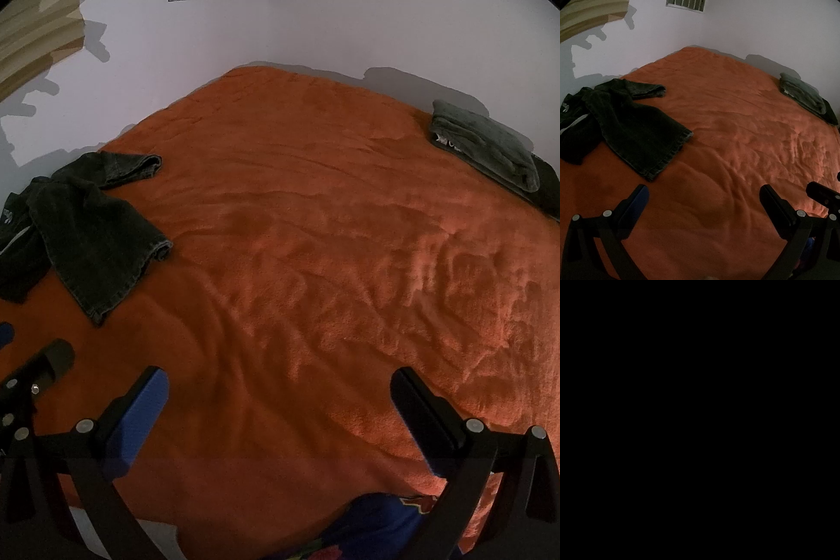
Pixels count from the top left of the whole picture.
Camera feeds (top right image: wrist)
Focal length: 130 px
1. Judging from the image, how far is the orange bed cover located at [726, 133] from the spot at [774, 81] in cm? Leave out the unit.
83.6
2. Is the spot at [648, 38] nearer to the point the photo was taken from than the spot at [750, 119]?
Nope
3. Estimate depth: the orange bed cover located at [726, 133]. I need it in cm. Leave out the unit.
46.5
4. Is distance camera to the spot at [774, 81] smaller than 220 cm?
Yep
